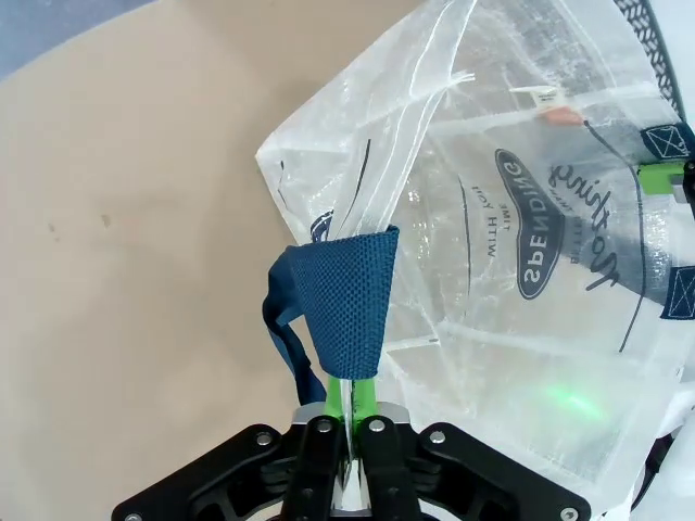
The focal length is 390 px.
(1) Distance, the spot at (160,221) to the spot at (135,304) in cm? Digits only.
Solution: 8.1
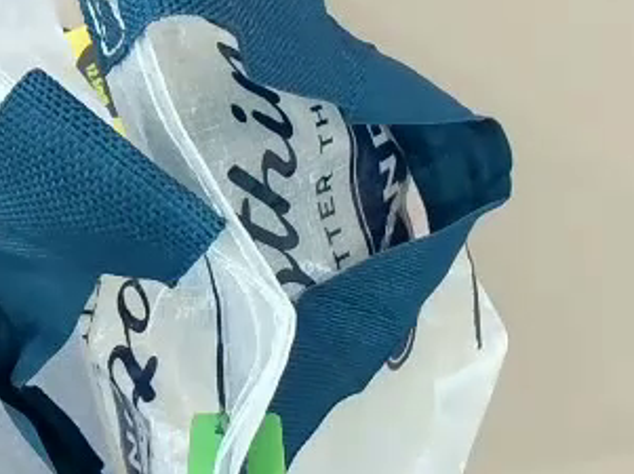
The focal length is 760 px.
(2) Distance, the spot at (215,430) to the spot at (447,15) in cm? Digits only.
Solution: 29.8
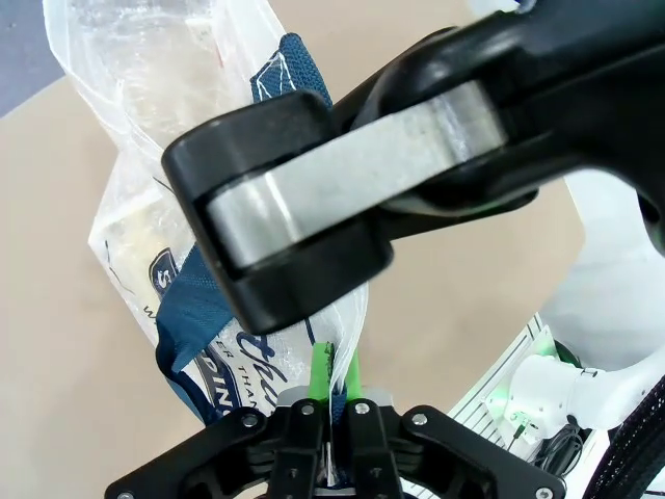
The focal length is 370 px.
(3) Distance, the spot at (386,366) to the spot at (544,197) in cm? Digits only.
Solution: 41.7
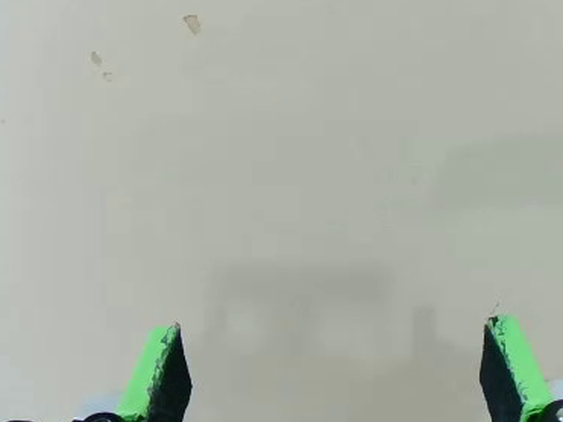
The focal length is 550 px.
(4) Distance, the spot at (340,355) to the spot at (258,108) in cm? Digits only.
Solution: 12.6
